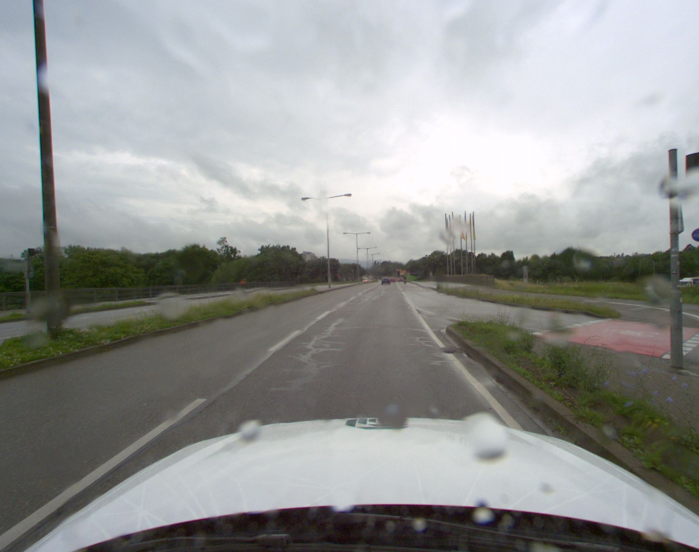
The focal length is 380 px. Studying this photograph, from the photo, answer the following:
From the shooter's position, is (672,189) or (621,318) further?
(621,318)

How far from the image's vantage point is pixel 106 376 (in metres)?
5.97

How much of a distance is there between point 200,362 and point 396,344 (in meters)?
3.87

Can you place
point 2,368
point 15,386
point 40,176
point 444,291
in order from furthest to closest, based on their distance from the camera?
point 444,291, point 40,176, point 2,368, point 15,386

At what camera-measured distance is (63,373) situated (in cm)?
632

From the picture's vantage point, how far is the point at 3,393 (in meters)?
5.11

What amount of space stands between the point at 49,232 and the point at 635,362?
11170mm

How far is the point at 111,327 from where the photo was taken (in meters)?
9.38

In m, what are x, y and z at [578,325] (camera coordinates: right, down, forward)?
(6.95, 1.50, 11.08)

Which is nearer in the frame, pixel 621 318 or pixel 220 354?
pixel 220 354

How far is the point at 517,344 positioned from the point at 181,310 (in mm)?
9791

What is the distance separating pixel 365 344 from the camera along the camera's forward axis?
8269 mm

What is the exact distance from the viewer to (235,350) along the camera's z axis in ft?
25.6

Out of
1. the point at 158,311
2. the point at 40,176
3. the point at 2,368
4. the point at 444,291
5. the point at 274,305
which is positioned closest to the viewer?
the point at 2,368

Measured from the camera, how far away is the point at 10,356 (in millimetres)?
6598

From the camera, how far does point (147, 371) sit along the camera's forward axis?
20.5ft

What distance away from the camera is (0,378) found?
604 cm

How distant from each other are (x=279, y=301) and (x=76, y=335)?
13.1 meters

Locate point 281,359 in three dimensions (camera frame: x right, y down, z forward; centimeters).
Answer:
(-119, 148, 684)

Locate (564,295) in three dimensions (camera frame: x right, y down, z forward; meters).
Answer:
(12.34, 1.13, 21.06)

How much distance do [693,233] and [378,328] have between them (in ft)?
49.7

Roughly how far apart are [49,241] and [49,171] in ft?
4.59
